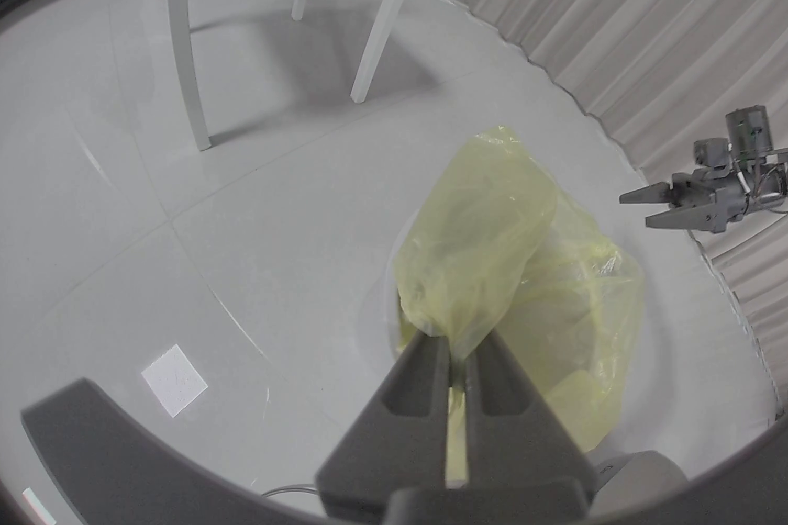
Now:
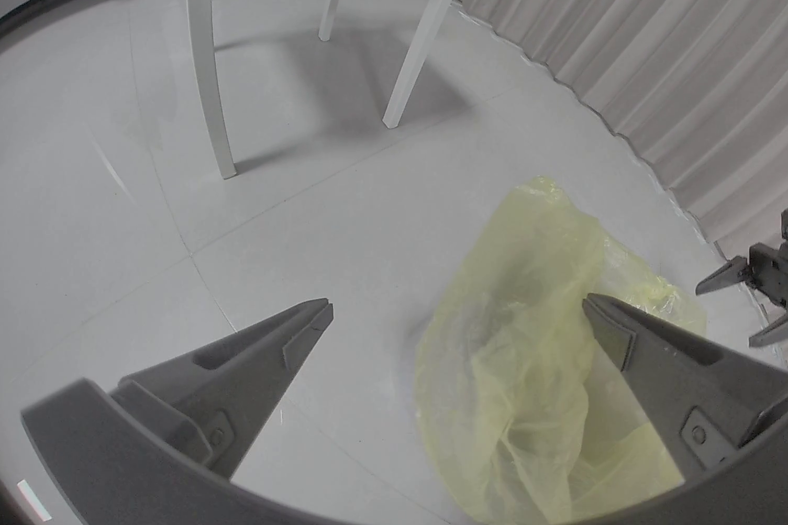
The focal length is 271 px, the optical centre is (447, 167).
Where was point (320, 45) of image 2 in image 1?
[292, 25]
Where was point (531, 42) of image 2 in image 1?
[506, 23]
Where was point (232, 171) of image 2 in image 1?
[207, 143]
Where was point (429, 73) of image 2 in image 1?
[397, 51]
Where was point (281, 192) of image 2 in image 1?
[253, 162]
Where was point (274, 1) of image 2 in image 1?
out of view
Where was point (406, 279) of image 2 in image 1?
[368, 241]
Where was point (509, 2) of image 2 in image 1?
out of view
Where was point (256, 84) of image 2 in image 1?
[230, 63]
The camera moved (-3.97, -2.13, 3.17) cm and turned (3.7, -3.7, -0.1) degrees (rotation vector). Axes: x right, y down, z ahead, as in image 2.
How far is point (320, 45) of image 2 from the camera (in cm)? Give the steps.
Match in image 1: (292, 25)
Lens distortion: too large to triangulate
Estimated depth ~ 65.4 cm
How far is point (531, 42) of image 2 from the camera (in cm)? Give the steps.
Match in image 1: (506, 23)
Lens distortion: too large to triangulate
Estimated depth ~ 130.4 cm
